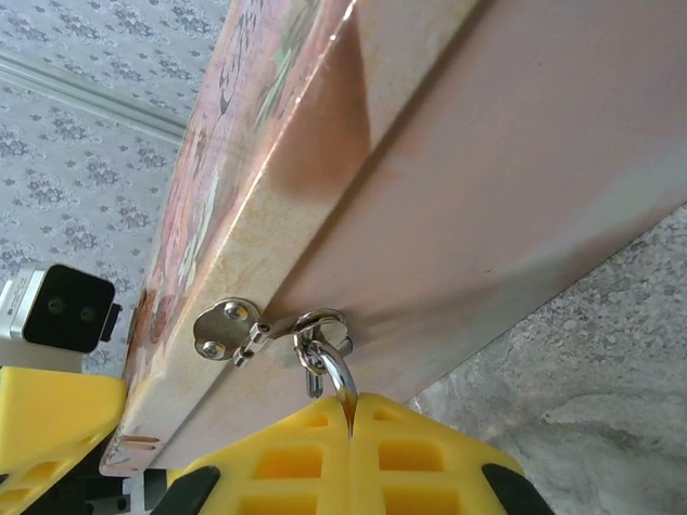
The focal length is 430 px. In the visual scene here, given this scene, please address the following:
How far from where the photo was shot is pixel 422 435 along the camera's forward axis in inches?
2.84

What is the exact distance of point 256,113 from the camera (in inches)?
3.05

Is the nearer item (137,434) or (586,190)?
(586,190)

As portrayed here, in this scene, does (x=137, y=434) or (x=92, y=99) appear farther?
(x=92, y=99)

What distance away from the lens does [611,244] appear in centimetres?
9.6

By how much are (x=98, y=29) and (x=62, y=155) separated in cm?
21.3

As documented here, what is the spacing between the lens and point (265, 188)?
0.07 metres

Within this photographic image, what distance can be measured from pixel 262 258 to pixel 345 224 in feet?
0.05

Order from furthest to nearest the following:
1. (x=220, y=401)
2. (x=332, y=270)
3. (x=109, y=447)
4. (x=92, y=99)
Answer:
(x=92, y=99) → (x=109, y=447) → (x=220, y=401) → (x=332, y=270)

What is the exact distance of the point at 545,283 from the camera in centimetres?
10.4

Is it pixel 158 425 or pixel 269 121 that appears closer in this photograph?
pixel 269 121

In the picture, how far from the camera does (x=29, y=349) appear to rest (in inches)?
8.03

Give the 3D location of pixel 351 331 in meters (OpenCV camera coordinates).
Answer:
(0.002, 0.018, 0.103)

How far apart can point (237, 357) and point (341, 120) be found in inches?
2.42

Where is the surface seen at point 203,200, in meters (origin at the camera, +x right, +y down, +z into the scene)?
(-0.036, -0.015, 0.110)

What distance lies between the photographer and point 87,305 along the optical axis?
0.753 feet

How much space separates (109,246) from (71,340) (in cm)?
53.2

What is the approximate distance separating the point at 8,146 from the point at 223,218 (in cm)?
77.2

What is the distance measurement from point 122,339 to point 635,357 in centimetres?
72.2

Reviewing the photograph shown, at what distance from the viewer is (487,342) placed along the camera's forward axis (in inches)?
4.88

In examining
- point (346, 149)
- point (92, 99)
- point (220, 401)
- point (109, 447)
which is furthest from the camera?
point (92, 99)

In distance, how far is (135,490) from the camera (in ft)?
0.76

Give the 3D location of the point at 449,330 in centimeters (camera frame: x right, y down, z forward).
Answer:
(2.8, 1.9, 11.3)
